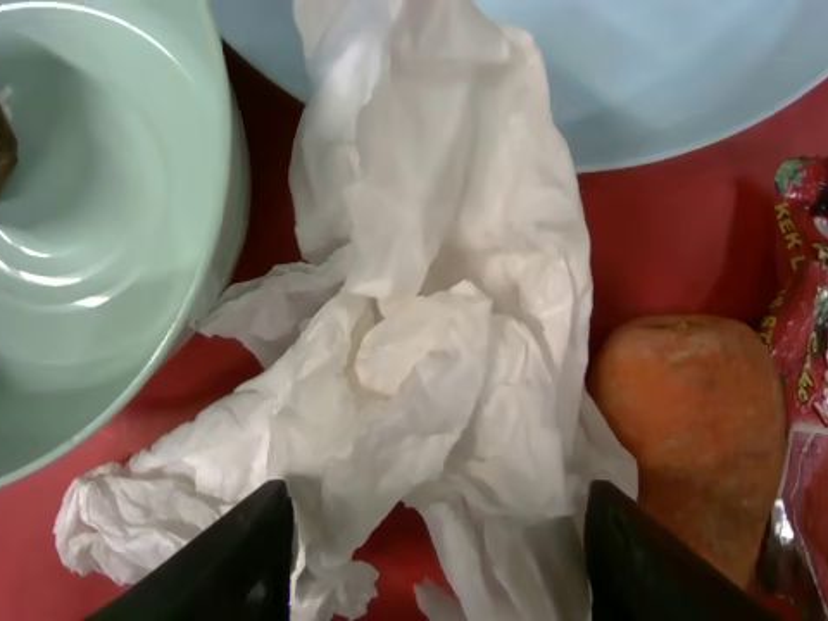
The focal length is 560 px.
Q1. Direction check: does moving the mint bowl @ [50, 301] to the carrot mean going left or right in the image? Format: JSON
A1. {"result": "right"}

Q2. If the gripper fingers can only open to 4.7 cm, is the carrot narrow enough to fit between them? Format: JSON
A2. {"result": true}

